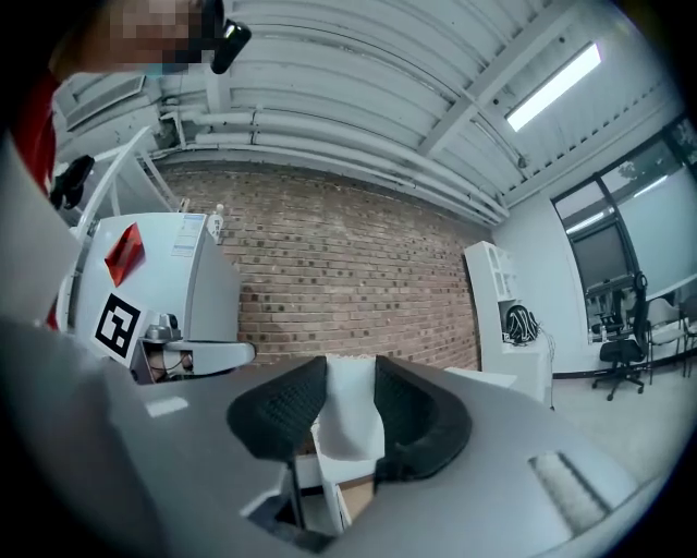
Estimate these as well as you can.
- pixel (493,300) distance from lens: 130 centimetres.
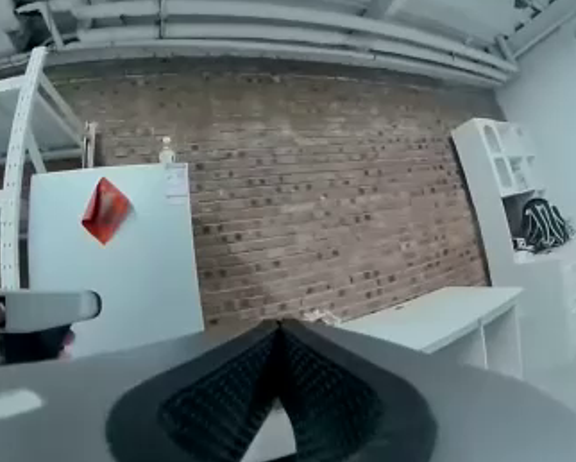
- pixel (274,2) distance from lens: 152 centimetres.
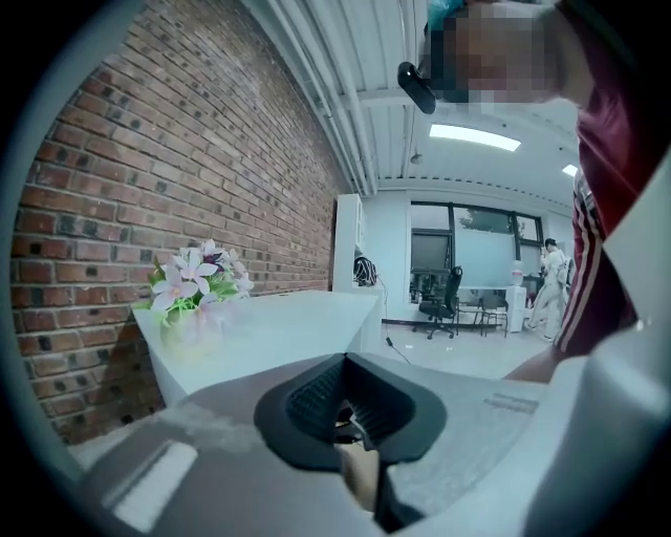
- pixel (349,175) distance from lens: 244 centimetres.
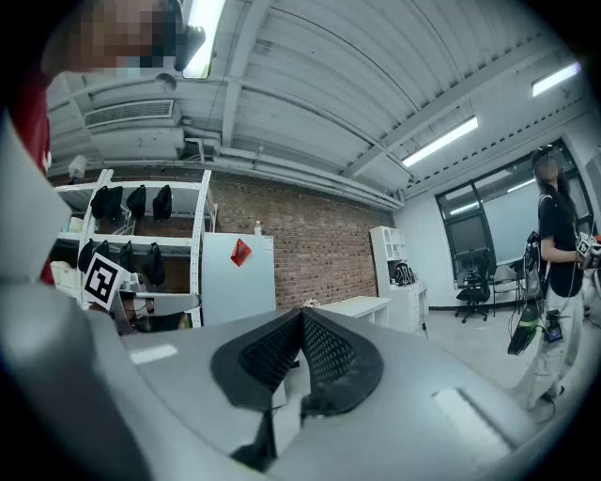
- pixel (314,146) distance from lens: 183 centimetres.
